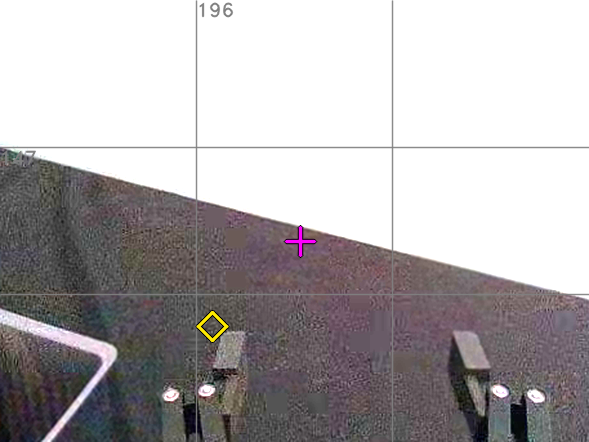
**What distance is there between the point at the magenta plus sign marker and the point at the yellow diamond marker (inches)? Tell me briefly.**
Approximately 4.7 inches.

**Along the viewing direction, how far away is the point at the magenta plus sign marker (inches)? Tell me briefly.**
Estimated at 17.1 inches.

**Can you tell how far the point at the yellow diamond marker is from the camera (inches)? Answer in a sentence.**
It's about 13.7 inches away.

